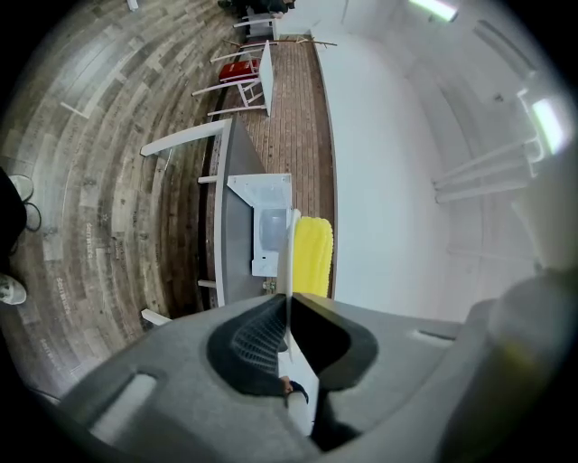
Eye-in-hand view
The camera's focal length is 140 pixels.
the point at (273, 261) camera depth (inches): 31.6
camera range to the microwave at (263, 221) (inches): 33.9
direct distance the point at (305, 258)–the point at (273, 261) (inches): 27.1
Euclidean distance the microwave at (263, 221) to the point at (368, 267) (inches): 41.2
